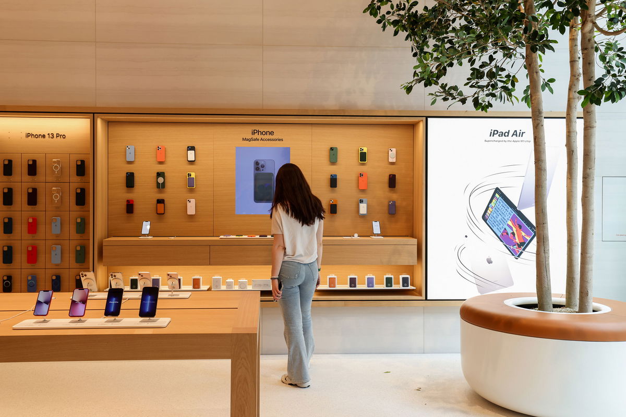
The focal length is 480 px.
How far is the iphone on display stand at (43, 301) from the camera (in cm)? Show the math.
Endpoints: (46, 290), (39, 316)
Real size ~ 12.6 cm
Apparent size = sqrt((46 - 39)**2 + (316 - 290)**2) = 27 px
Depth = focal length * real size / apparent size = 480 * 12.6 / 27 = 224.0 cm
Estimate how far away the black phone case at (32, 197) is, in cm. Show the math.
Endpoints: (32, 187), (32, 206)
Real size ~ 17.3 cm
Apparent size = 206 - 187 = 19 px
Depth = focal length * real size / apparent size = 480 * 17.3 / 19 = 437.1 cm
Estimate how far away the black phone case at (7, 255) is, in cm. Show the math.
Endpoints: (7, 245), (7, 264)
Real size ~ 17.4 cm
Apparent size = 264 - 245 = 19 px
Depth = focal length * real size / apparent size = 480 * 17.4 / 19 = 439.6 cm
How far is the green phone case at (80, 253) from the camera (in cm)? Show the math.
Endpoints: (80, 244), (80, 263)
Real size ~ 17.5 cm
Apparent size = 263 - 244 = 19 px
Depth = focal length * real size / apparent size = 480 * 17.5 / 19 = 442.1 cm
